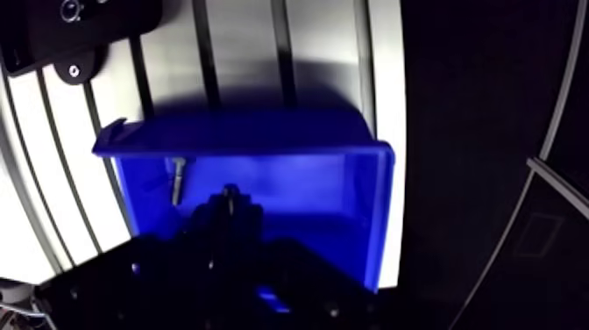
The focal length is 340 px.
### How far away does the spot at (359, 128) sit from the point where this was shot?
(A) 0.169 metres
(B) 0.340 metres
A

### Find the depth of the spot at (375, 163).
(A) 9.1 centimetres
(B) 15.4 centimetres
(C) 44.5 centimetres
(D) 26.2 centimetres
B

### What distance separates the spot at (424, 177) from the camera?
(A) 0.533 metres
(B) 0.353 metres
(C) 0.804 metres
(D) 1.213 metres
D

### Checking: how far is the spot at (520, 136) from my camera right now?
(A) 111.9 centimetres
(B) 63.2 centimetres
A

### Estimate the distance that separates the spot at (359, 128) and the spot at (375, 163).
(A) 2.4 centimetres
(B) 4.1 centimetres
A

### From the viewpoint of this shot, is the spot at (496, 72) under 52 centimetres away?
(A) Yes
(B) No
B

